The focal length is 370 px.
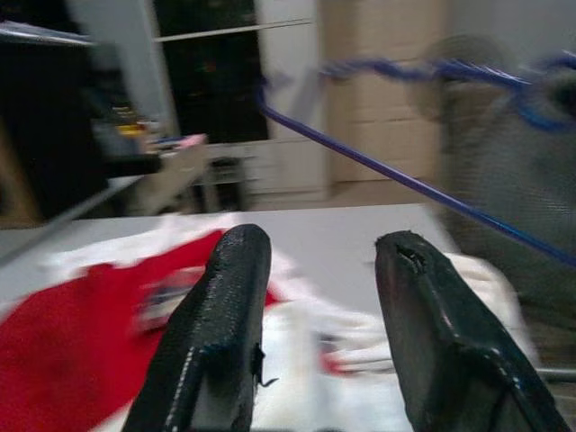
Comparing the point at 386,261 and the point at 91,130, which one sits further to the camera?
the point at 91,130

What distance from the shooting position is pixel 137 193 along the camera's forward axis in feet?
3.393

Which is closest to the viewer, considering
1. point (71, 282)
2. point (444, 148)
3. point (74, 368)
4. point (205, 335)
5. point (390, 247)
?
point (205, 335)

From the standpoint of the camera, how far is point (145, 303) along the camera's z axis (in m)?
0.327

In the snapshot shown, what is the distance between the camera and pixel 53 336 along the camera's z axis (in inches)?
11.97

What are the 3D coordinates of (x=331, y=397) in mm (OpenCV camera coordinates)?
(30, 118, 233)

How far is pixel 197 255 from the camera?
414 millimetres

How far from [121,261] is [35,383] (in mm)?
272

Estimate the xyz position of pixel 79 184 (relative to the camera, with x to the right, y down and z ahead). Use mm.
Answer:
(-486, -72, 850)

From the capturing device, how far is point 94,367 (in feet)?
0.914

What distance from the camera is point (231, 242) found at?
8.5 centimetres

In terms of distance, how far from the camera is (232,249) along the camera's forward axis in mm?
81

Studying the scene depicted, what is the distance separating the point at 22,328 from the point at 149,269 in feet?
0.401

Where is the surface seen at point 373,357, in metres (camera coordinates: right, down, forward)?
(0.068, 0.112, 0.283)

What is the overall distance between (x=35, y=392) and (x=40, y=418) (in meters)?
0.025

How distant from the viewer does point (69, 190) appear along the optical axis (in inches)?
32.48

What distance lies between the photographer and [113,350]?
28.6cm

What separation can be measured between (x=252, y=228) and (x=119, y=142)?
3.637 ft

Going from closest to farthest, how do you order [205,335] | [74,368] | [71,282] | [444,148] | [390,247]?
[205,335] → [390,247] → [74,368] → [71,282] → [444,148]

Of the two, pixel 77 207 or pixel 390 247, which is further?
pixel 77 207

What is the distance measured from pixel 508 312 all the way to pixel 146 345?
0.336 meters

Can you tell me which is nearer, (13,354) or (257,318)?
(257,318)
